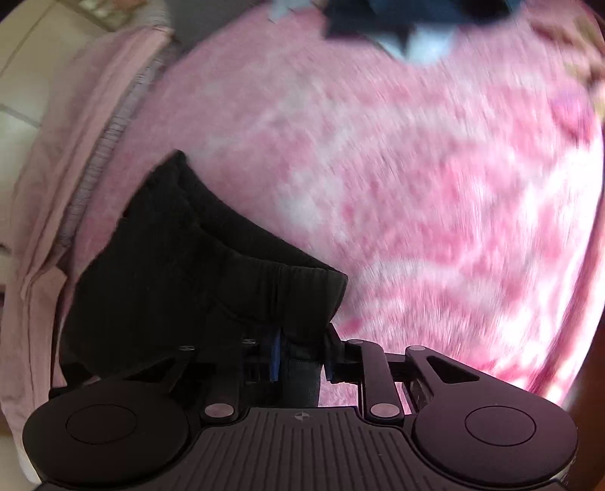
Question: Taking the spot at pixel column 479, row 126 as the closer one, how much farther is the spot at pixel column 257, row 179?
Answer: 9.4 cm

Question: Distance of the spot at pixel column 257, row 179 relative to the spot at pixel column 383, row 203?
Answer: 12.6 cm

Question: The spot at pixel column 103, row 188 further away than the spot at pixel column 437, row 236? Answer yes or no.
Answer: Yes

